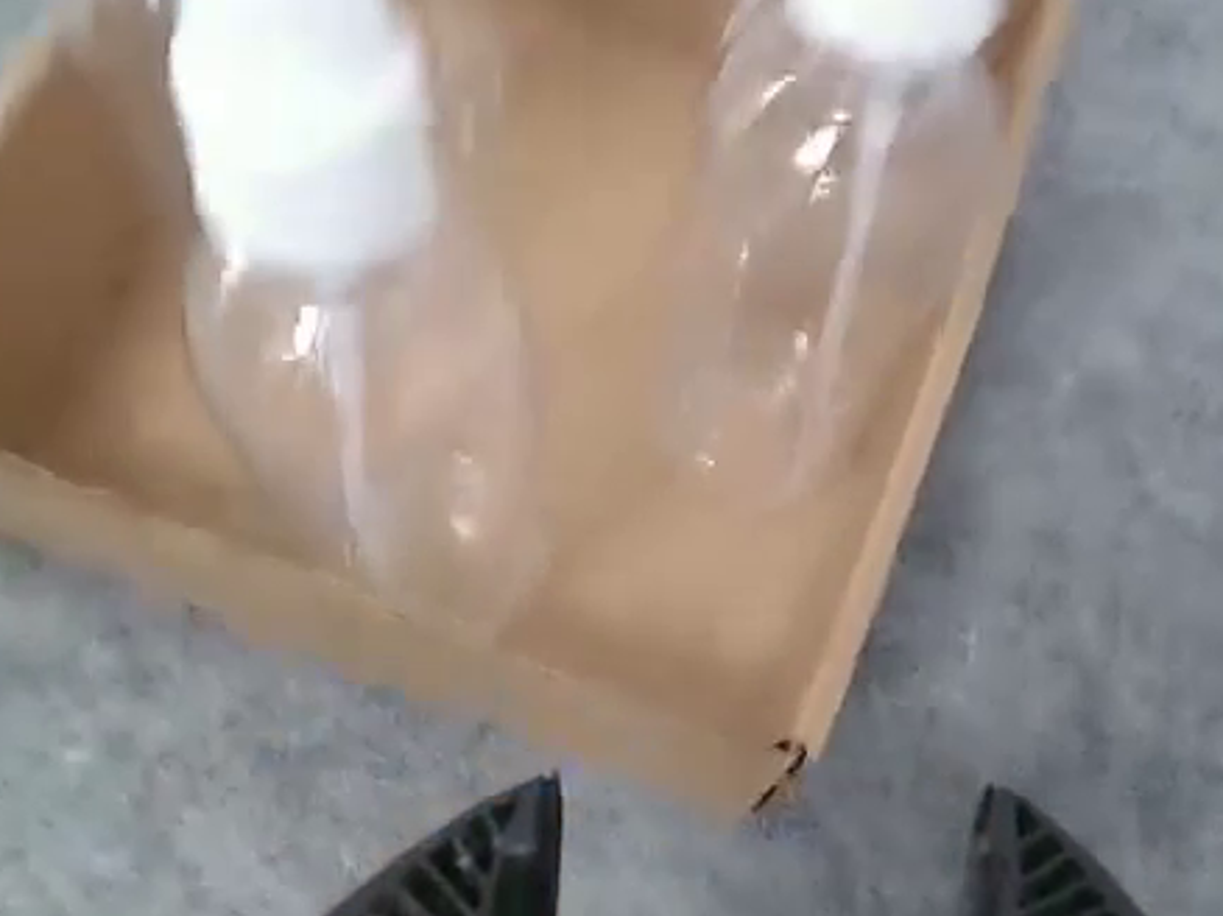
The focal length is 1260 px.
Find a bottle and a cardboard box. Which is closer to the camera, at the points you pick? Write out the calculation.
Bottle: pixel (850, 115), depth ≈ 14.7 cm
Cardboard box: pixel (6, 358), depth ≈ 20.8 cm
Compare the depths: 14.7 < 20.8
Closer: bottle
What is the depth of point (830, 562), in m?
0.231
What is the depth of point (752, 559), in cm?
23.1
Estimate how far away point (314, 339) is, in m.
0.137
